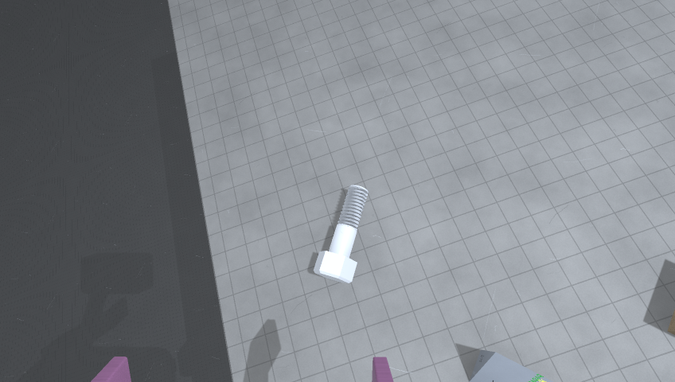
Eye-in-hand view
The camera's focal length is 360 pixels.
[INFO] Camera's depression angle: 67°
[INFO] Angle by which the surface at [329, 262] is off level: 0°
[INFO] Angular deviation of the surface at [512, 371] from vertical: 30°
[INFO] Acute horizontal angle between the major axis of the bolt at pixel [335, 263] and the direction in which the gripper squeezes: 73°
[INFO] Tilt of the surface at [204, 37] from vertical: 90°
